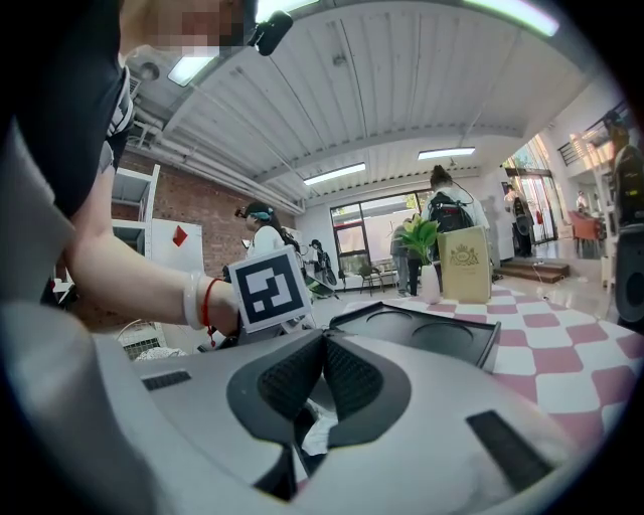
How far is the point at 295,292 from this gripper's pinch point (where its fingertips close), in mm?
34

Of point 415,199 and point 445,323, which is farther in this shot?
point 415,199

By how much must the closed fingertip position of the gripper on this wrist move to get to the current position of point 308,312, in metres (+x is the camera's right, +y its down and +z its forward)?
(-0.005, -0.001, 0.022)

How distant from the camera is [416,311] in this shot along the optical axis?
0.825 feet

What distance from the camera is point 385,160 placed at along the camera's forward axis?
2.92 m

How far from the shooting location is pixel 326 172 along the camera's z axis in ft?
8.72

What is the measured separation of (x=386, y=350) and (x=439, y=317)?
232 mm

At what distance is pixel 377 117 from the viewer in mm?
1738

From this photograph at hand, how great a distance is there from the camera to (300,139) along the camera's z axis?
211.9 cm

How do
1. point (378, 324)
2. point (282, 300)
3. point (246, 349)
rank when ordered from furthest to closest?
1. point (378, 324)
2. point (282, 300)
3. point (246, 349)

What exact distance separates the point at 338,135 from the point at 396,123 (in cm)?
98.3

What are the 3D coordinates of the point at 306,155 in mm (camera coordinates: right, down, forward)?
(-303, -1853, 2564)

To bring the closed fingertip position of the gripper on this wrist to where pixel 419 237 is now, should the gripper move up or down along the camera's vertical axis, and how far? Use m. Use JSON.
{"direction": "up", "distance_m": 0.105}

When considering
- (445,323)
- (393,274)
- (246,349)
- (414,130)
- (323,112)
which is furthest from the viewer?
(393,274)

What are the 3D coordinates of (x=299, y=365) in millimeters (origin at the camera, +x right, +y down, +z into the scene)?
(-13, 62, 72)

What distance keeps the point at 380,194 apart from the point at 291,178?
2.54 m

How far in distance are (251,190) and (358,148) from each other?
7.207 ft

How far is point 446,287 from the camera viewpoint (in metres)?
0.43

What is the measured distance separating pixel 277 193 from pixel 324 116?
223.1cm

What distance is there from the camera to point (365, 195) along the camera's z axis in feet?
13.69

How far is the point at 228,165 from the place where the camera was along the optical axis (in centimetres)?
225.0

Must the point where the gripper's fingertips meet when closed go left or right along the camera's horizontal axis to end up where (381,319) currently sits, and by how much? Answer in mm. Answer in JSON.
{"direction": "right", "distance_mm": 123}

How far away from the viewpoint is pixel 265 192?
3.01 m

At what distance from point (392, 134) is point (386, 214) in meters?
2.28

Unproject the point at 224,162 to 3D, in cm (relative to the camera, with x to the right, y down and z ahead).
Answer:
(-171.3, -159.9, 215.6)

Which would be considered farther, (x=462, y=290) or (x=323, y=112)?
(x=323, y=112)

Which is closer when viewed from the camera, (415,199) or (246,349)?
(246,349)
